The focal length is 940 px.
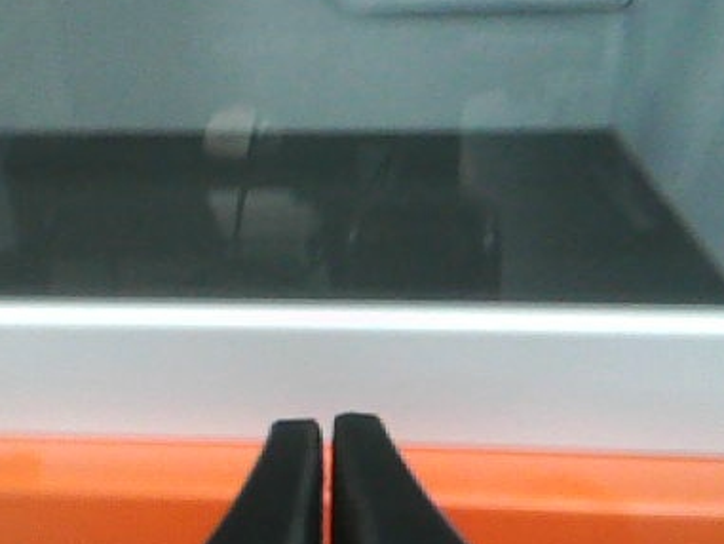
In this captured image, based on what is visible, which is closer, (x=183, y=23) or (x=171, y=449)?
(x=171, y=449)

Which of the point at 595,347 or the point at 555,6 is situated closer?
the point at 595,347

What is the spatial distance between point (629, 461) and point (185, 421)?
111 mm

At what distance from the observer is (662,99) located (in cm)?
70.3

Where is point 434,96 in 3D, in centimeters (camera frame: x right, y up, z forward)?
(7.2, 17.5, 94.2)

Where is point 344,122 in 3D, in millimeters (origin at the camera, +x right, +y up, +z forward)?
(-16, 151, 952)

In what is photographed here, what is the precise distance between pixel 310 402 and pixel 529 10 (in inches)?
29.01

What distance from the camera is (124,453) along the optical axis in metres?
0.239

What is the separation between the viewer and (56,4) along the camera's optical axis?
3.009 ft

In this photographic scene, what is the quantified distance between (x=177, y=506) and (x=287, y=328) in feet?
0.164

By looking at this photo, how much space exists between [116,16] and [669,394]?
0.807m

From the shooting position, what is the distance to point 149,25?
3.022ft

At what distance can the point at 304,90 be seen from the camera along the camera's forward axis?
94.3 cm

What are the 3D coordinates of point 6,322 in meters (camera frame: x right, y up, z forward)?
(-0.088, -0.012, 0.231)

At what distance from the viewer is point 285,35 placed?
91.9cm

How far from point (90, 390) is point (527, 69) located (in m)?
0.760

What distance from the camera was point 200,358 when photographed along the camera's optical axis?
0.233m

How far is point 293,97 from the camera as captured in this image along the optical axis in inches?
37.30

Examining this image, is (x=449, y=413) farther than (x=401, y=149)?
No

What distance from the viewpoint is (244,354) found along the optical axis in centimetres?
23.2

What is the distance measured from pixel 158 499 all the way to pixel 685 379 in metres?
0.128
